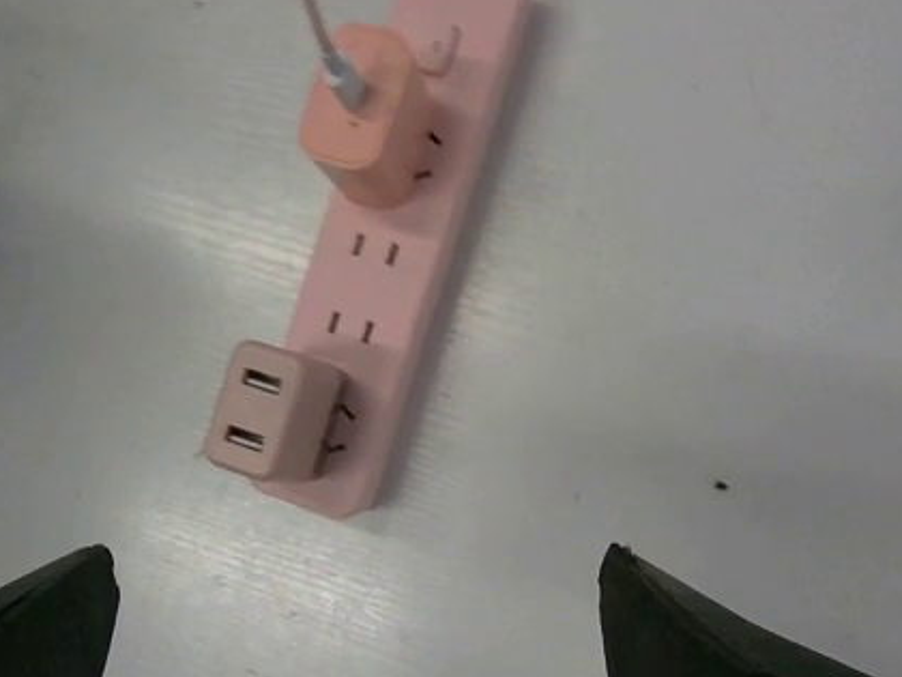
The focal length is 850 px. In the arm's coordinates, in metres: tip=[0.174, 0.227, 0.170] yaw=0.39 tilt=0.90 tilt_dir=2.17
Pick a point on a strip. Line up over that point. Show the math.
Strip: pixel (398, 237)
Spot straight below the gripper: (487, 517)
Error right in the picture ≈ -0.026 m
Error up in the picture ≈ 0.097 m
Picture right, in the arm's axes = (cos(yaw), sin(yaw)) = (cos(0.39), sin(0.39)) = (0.925, 0.380)
Picture up, in the arm's axes = (-sin(yaw), cos(yaw)) = (-0.380, 0.925)
Move = error right × picture right + error up × picture up = -0.026 × (0.925, 0.380) + 0.097 × (-0.380, 0.925) = (-0.061, 0.080) m
Target = tip + move = (0.174, 0.227) + (-0.061, 0.080) = (0.113, 0.307) m
Length of the move = √((-0.061)² + 0.080²) = 0.101 m
Lined up before the move (within 0.02 m)? 0.101 ≥ 0.02, so no
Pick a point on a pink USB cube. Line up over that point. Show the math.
Pink USB cube: pixel (275, 411)
Spot straight below the gripper: (487, 517)
Error right in the picture ≈ -0.053 m
Error up in the picture ≈ 0.035 m
Picture right, in the arm's axes = (cos(yaw), sin(yaw)) = (cos(0.39), sin(0.39)) = (0.925, 0.380)
Picture up, in the arm's axes = (-sin(yaw), cos(yaw)) = (-0.380, 0.925)
Move = error right × picture right + error up × picture up = -0.053 × (0.925, 0.380) + 0.035 × (-0.380, 0.925) = (-0.062, 0.012) m
Target = tip + move = (0.174, 0.227) + (-0.062, 0.012) = (0.112, 0.239) m
Length of the move = √((-0.062)² + 0.012²) = 0.063 m
Lined up before the move (within 0.02 m)? 0.063 ≥ 0.02, so no
